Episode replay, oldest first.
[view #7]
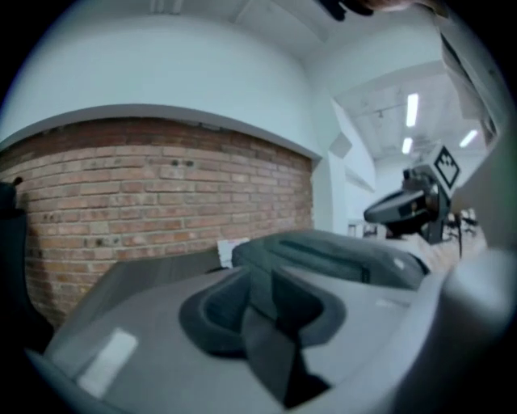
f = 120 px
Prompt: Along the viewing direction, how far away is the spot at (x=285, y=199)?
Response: 88.8 cm

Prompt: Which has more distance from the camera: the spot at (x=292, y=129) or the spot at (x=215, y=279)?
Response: The spot at (x=292, y=129)

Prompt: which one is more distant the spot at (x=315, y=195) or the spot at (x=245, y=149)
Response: The spot at (x=315, y=195)

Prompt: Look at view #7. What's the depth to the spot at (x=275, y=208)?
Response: 83.6 cm

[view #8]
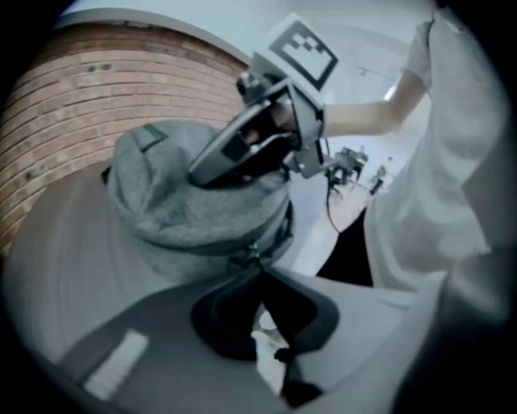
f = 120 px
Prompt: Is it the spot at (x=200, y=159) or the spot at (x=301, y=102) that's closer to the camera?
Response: The spot at (x=301, y=102)

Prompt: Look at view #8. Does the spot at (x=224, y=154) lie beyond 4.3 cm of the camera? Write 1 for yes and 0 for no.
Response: 1

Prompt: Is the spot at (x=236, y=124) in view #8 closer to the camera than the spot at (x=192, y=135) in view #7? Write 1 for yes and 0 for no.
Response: 1

